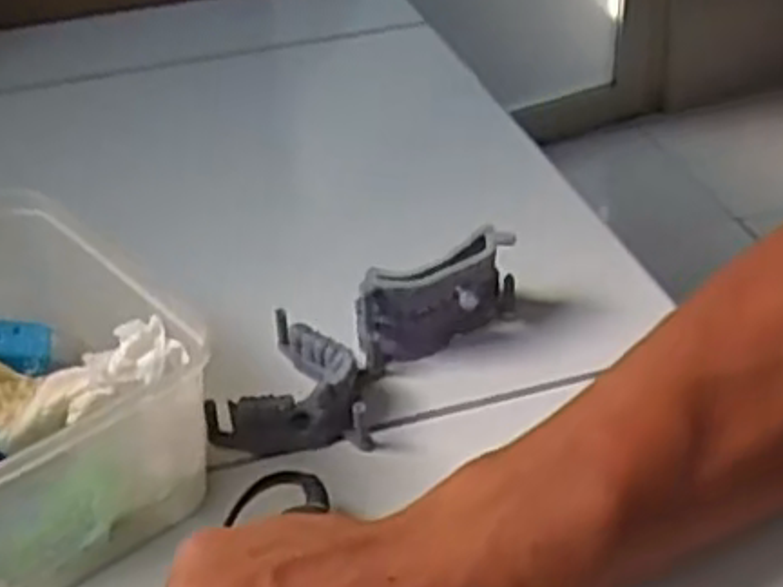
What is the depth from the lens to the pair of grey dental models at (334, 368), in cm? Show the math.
Opposite edges: (205, 426), (516, 294)
Real size parallel to the image plane ≈ 14.3 cm
Apparent size = √((516 - 205)² + (426 - 294)²) = 338 px
Focal length ≈ 1100 px
Distance = focal length · real size / apparent size = 1100 · 14.3 / 338 = 46.5 cm
